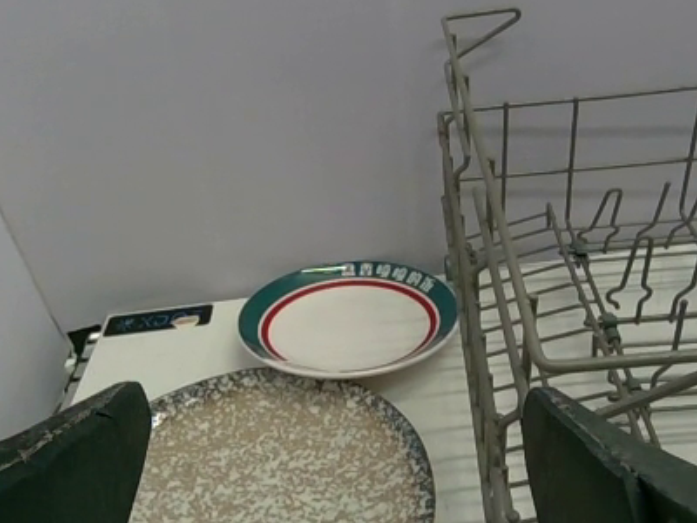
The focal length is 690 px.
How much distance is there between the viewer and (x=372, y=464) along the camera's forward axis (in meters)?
0.488

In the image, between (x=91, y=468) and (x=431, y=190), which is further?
(x=431, y=190)

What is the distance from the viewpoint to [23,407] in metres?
0.612

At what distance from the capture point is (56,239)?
660 millimetres

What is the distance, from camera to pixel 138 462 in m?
0.142

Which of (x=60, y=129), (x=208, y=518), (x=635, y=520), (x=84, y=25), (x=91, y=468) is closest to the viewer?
(x=635, y=520)

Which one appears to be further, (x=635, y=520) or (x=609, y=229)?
(x=609, y=229)

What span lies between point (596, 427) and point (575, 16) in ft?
1.764

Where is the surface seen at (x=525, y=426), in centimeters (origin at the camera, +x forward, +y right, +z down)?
(14.6, 3.8, 3.6)

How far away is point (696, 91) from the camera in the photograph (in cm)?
60.8

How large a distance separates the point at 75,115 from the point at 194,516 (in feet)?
1.158

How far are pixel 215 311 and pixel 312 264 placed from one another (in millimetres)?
110

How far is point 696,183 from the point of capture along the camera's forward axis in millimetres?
648

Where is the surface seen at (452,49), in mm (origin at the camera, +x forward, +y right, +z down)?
(539, 80, -162)

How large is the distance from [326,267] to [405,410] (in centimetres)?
20.3

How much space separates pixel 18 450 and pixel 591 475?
0.087 metres

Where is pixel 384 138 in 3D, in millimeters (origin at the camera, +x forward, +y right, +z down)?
(627, 32, -109)

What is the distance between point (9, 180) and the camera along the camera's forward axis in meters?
0.623

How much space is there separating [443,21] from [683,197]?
0.285 m

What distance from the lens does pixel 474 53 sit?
58.9 cm

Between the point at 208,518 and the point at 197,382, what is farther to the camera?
the point at 197,382

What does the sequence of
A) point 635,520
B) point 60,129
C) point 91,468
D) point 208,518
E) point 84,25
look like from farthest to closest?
point 60,129
point 84,25
point 208,518
point 91,468
point 635,520

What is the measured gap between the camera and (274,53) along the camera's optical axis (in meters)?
0.582
